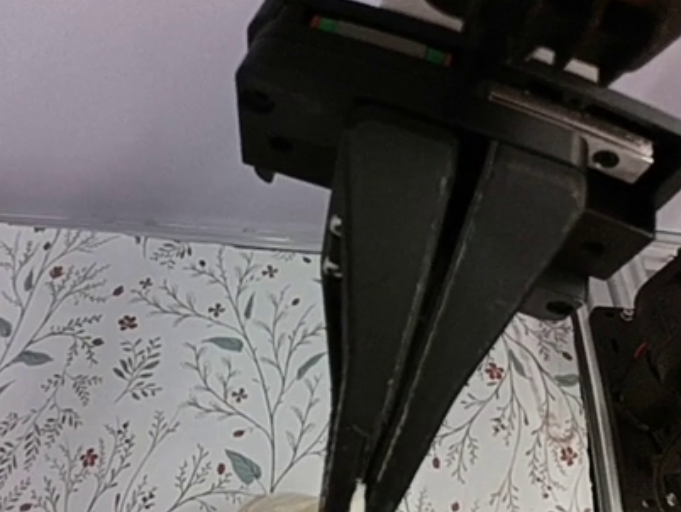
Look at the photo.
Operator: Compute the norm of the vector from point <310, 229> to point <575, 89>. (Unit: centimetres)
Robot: Roughly 49 centimetres.
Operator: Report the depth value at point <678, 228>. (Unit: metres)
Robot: Looks like 0.57 metres.
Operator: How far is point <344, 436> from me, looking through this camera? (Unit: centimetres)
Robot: Point <344, 436> sits about 10 centimetres away.
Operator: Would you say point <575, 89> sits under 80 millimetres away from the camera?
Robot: no
